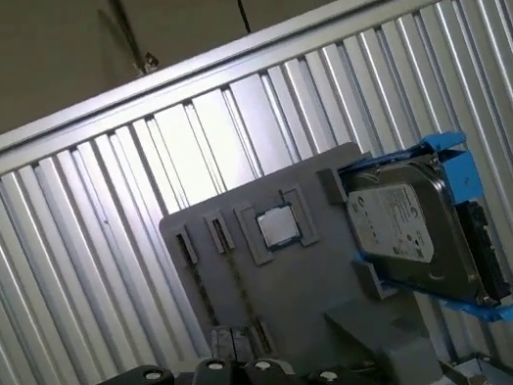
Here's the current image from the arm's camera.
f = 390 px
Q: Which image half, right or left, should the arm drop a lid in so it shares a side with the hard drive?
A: right
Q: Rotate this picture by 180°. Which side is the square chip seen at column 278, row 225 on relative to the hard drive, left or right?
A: right
